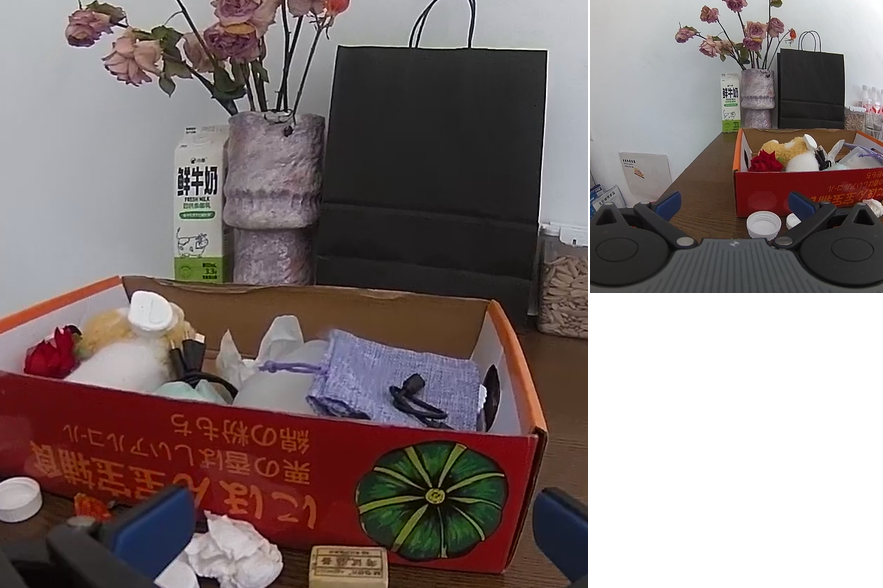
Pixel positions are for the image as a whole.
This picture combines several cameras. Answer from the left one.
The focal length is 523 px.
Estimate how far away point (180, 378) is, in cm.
28.3
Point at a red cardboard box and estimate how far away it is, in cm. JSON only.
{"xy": [239, 458], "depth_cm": 20.4}
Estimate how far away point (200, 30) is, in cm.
65.4
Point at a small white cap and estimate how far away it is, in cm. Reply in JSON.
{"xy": [15, 499], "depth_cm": 21.5}
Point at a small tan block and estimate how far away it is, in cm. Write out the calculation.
Pixel: (349, 573)
Opposite edges: (308, 571), (388, 574)
Apparent size = √((388 - 308)² + (574 - 571)²) = 80 px
Physical size ≈ 3.2 cm
Distance = focal length × physical size / apparent size = 523 × 3.2 / 80 = 20.9 cm
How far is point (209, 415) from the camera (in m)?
0.20
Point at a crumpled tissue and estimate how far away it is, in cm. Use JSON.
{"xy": [235, 552], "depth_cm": 19.4}
